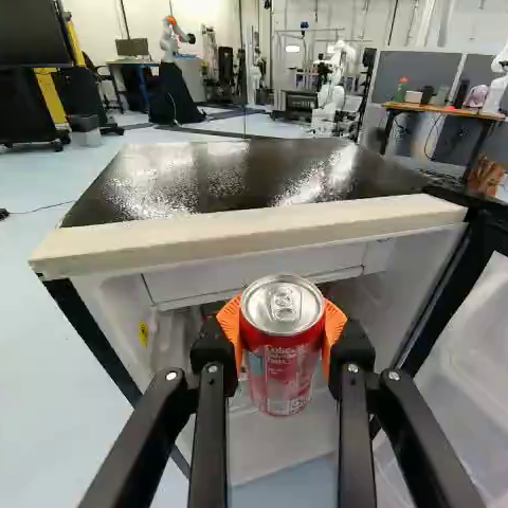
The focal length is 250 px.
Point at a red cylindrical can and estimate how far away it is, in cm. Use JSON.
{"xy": [280, 306], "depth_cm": 17.3}
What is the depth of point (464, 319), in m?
0.309
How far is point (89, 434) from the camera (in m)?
0.745
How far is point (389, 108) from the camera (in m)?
2.581
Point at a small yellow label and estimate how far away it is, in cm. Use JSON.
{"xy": [142, 325], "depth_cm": 31.6}
